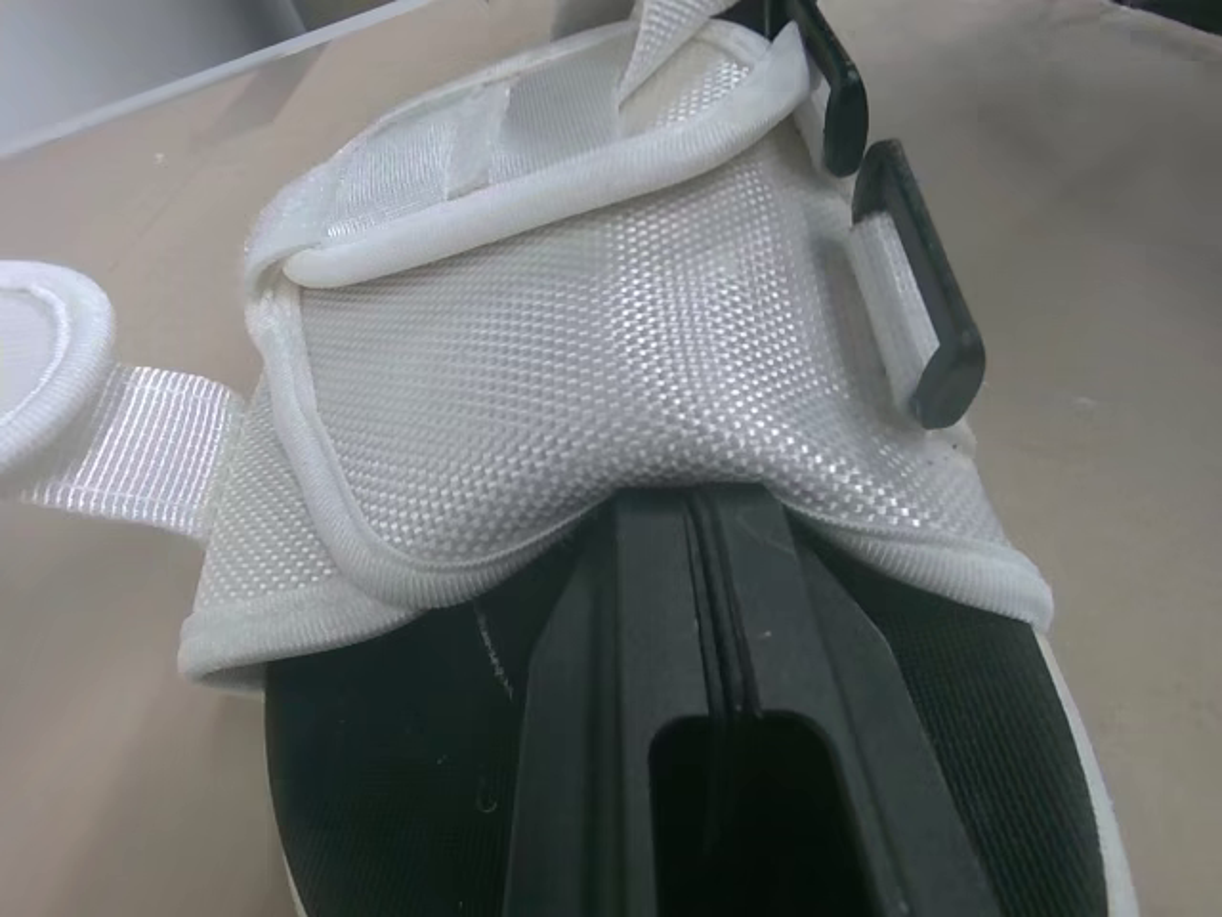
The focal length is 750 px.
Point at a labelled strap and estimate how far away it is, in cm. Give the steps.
Location: (142, 459)
Edges: (117, 518), (150, 369)
Size in the image = sqrt((150 - 117)**2 + (518 - 369)**2) = 153 px
Real size ~ 2.6 cm
Distance from the camera = focal length * real size / size in the image = 750 * 2.6 / 153 = 12.7 cm
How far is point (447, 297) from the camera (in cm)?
10.5
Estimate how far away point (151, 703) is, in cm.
13.2
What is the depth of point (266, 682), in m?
0.101
